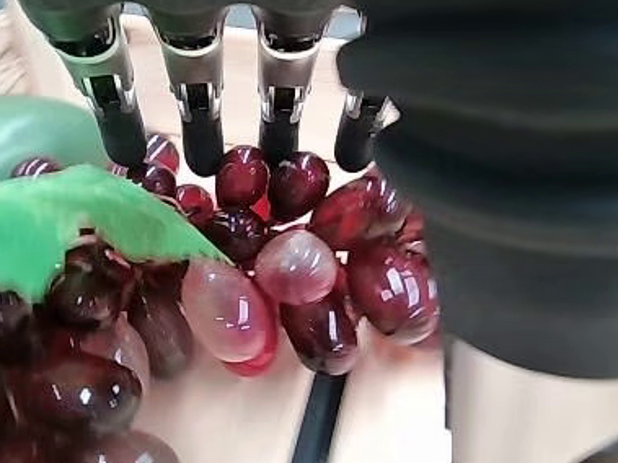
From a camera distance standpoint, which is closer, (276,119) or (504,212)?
(504,212)

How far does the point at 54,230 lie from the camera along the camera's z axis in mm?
121

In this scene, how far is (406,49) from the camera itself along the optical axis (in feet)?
0.188

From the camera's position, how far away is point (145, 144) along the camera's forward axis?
0.178 m

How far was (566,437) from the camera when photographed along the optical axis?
7.1cm

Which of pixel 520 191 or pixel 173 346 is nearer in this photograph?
pixel 520 191

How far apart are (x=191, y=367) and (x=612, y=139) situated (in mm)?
125

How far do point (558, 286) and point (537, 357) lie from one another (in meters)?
0.010

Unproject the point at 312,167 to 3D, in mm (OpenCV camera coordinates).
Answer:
(1, -21, 178)

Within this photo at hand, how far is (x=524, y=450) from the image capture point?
0.074 meters

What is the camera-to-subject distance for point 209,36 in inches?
5.51

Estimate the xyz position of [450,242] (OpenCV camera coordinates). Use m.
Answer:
(0.018, 0.002, 0.067)

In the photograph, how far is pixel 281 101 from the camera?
0.160 meters

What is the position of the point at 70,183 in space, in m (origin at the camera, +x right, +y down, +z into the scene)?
(-0.060, -0.012, 0.127)

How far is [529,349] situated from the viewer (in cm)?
6.7

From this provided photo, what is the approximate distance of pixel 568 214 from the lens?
0.187 ft

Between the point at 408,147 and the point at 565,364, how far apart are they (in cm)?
3.4

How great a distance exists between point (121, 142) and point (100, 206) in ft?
0.147

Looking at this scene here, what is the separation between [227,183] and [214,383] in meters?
0.068
